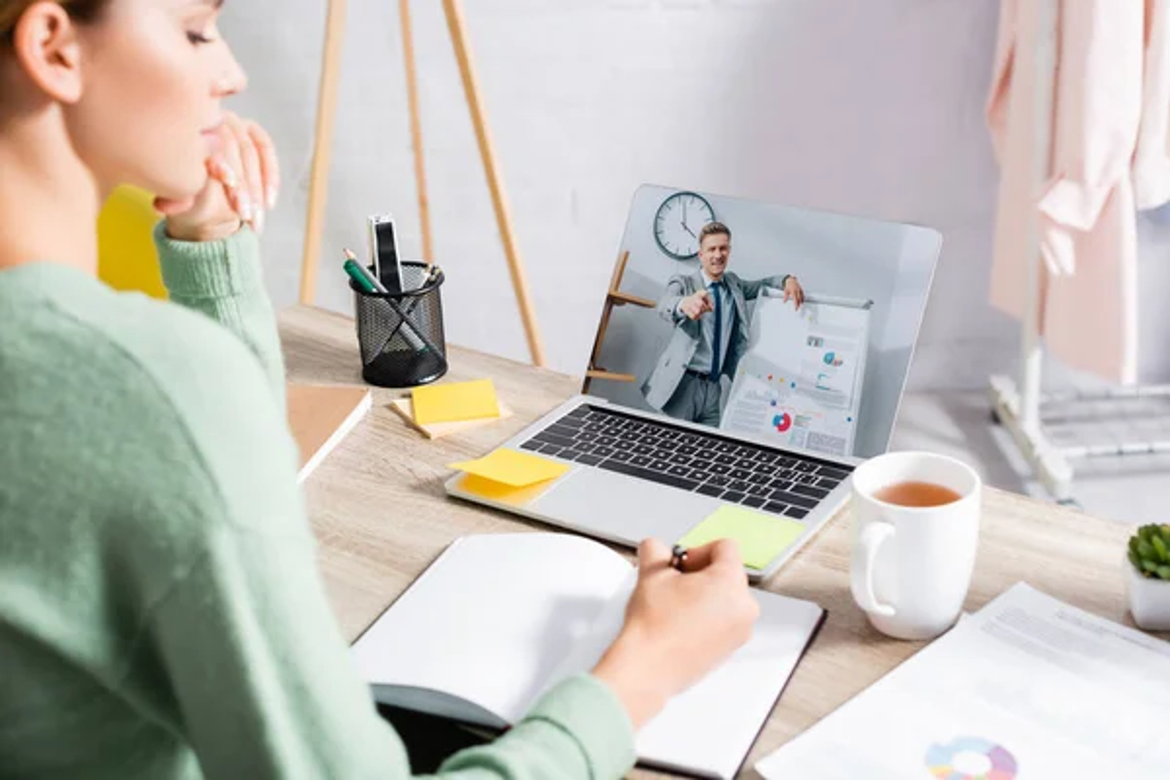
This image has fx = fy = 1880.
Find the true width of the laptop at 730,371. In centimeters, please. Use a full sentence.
Side to side, the width of the laptop at 730,371 is about 26.8 centimeters.

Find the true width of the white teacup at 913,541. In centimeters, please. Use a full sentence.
Side to side, the width of the white teacup at 913,541 is about 7.7 centimeters.

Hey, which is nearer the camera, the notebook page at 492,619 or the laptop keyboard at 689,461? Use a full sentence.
Of the notebook page at 492,619 and the laptop keyboard at 689,461, nearest the camera position is the notebook page.

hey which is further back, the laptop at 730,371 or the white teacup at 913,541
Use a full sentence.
When the laptop at 730,371 and the white teacup at 913,541 are compared by camera distance, the farther is the laptop.

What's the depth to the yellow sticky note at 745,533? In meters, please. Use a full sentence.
From the viewpoint of this photo, the yellow sticky note at 745,533 is 1.307 meters away.

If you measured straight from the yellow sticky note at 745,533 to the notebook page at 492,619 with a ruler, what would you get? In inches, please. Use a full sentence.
The notebook page at 492,619 lies at a distance from the yellow sticky note at 745,533 of about 7.9 inches.

